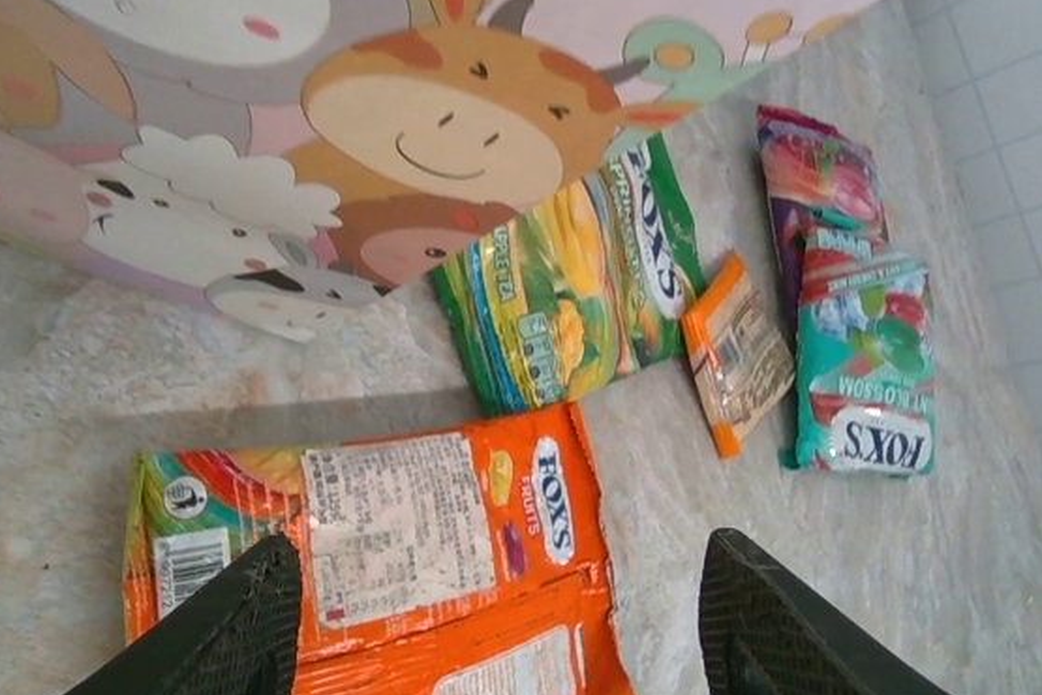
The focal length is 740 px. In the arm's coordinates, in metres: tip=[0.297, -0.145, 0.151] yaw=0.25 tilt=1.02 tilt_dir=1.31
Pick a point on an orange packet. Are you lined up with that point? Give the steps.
Orange packet: at (459, 600)
Spot straight below the gripper: (175, 579)
Error right in the image ≈ 0.073 m
Error up in the image ≈ -0.005 m
Image right, in the arm's axes = (cos(yaw), sin(yaw)) = (cos(0.25), sin(0.25)) = (0.969, 0.247)
Image up, in the arm's axes = (-sin(yaw), cos(yaw)) = (-0.247, 0.969)
Move = error right · image right + error up · image up = 0.073 · (0.969, 0.247) + (-0.005) · (-0.247, 0.969) = (0.072, 0.013) m
Goal = tip + move = (0.297, -0.145) + (0.072, 0.013) = (0.369, -0.132) m
Length of the move = √(0.072² + 0.013²) = 0.073 m
Lined up (within 0.02 m)? 0.073 ≥ 0.02, so no
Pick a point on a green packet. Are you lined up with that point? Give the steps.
Green packet: at (571, 299)
Spot straight below the gripper: (175, 579)
Error right in the image ≈ 0.122 m
Error up in the image ≈ 0.103 m
Image right, in the arm's axes = (cos(yaw), sin(yaw)) = (cos(0.25), sin(0.25)) = (0.969, 0.247)
Image up, in the arm's axes = (-sin(yaw), cos(yaw)) = (-0.247, 0.969)
Move = error right · image right + error up · image up = 0.122 · (0.969, 0.247) + 0.103 · (-0.247, 0.969) = (0.093, 0.130) m
Goal = tip + move = (0.297, -0.145) + (0.093, 0.130) = (0.390, -0.015) m
Length of the move = √(0.093² + 0.130²) = 0.160 m
Lined up (within 0.02 m)? 0.160 ≥ 0.02, so no
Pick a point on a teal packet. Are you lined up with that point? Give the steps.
Teal packet: at (866, 369)
Spot straight below the gripper: (175, 579)
Error right in the image ≈ 0.341 m
Error up in the image ≈ 0.111 m
Image right, in the arm's axes = (cos(yaw), sin(yaw)) = (cos(0.25), sin(0.25)) = (0.969, 0.247)
Image up, in the arm's axes = (-sin(yaw), cos(yaw)) = (-0.247, 0.969)
Move = error right · image right + error up · image up = 0.341 · (0.969, 0.247) + 0.111 · (-0.247, 0.969) = (0.303, 0.192) m
Goal = tip + move = (0.297, -0.145) + (0.303, 0.192) = (0.600, 0.047) m
Length of the move = √(0.303² + 0.192²) = 0.359 m
Lined up (within 0.02 m)? 0.359 ≥ 0.02, so no
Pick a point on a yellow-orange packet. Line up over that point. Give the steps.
Yellow-orange packet: at (742, 361)
Spot straight below the gripper: (175, 579)
Error right in the image ≈ 0.252 m
Error up in the image ≈ 0.104 m
Image right, in the arm's axes = (cos(yaw), sin(yaw)) = (cos(0.25), sin(0.25)) = (0.969, 0.247)
Image up, in the arm's axes = (-sin(yaw), cos(yaw)) = (-0.247, 0.969)
Move = error right · image right + error up · image up = 0.252 · (0.969, 0.247) + 0.104 · (-0.247, 0.969) = (0.218, 0.163) m
Goal = tip + move = (0.297, -0.145) + (0.218, 0.163) = (0.515, 0.018) m
Length of the move = √(0.218² + 0.163²) = 0.272 m
Already lined up (within 0.02 m)? 0.272 ≥ 0.02, so no
